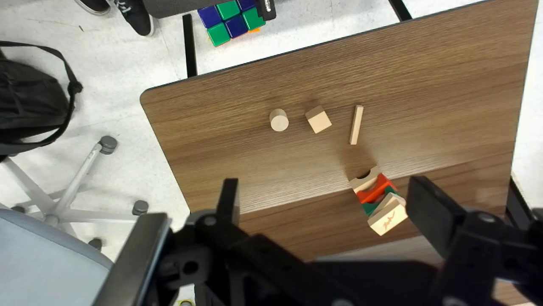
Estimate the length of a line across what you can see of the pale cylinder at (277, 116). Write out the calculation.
Real span ≈ 3.7 cm
Edges: (275, 109), (282, 130)
Span in pixels = √((282 - 275)² + (130 - 109)²) = 22 px
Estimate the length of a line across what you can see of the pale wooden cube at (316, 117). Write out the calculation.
Real span ≈ 3.8 cm
Edges: (312, 109), (323, 129)
Span in pixels = √((323 - 312)² + (129 - 109)²) = 23 px
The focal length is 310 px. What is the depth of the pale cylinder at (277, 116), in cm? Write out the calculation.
Depth = focal length × real span / span in pixels = 310 × 3.7 / 22 = 52.1 cm
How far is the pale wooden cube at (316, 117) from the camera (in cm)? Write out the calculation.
Depth = focal length × real span / span in pixels = 310 × 3.8 / 23 = 51.2 cm
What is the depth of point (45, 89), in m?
1.07
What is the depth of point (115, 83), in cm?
120.6
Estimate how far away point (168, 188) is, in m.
1.47
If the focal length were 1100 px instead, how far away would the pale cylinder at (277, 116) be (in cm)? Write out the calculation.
Depth = focal length × real span / span in pixels = 1100 × 3.7 / 22 = 185.0 cm
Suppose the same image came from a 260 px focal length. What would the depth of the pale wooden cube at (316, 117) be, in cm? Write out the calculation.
Depth = focal length × real span / span in pixels = 260 × 3.8 / 23 = 43.0 cm
